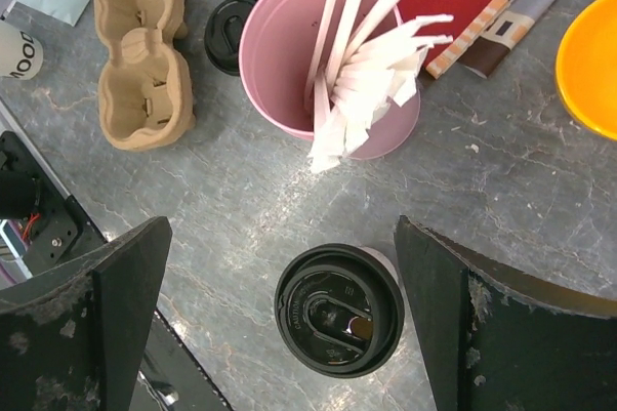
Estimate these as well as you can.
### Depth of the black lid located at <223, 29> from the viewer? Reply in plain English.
Relative to the camera, the black lid located at <223, 29> sits at a depth of 42.6 cm.

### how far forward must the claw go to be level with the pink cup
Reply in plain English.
Along where the gripper points, the separation between its tips and the pink cup is 18.4 cm.

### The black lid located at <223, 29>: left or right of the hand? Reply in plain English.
In this image, the black lid located at <223, 29> sits on the gripper's left.

